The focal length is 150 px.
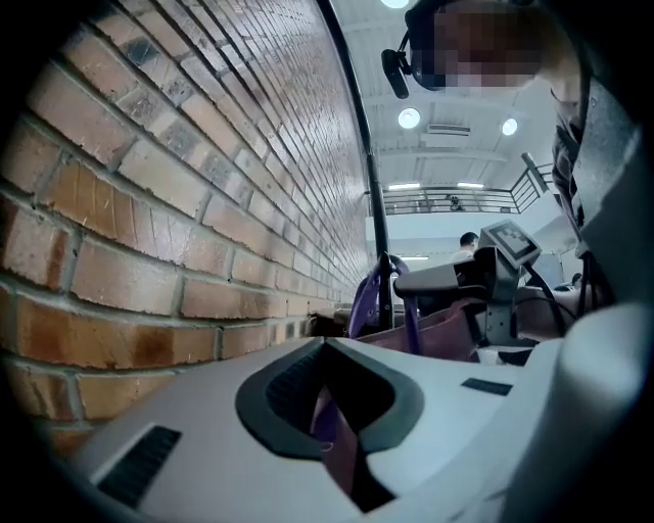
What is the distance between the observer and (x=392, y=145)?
4216 mm

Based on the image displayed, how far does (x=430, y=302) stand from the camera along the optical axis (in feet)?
0.580

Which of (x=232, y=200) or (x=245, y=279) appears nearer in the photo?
(x=232, y=200)

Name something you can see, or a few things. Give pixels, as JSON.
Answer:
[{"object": "bag", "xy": [439, 332]}]

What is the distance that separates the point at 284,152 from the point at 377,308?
440 millimetres

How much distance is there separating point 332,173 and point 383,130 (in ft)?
16.091

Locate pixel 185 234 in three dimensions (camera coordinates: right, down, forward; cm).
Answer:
(-17.9, -3.4, 15.2)

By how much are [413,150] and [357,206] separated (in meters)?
4.601

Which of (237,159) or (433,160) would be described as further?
(433,160)

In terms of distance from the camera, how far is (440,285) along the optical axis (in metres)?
0.152

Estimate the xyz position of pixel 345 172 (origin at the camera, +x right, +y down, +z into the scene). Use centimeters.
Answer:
(16.6, -81.2, 128.3)

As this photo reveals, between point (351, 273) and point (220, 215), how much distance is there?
1195mm

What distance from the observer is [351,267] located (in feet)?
4.377

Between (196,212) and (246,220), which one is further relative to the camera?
(246,220)

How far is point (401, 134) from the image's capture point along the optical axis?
3.801 meters

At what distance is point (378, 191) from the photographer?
303mm

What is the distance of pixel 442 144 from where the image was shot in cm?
373.6

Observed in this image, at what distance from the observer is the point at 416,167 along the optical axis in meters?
4.791
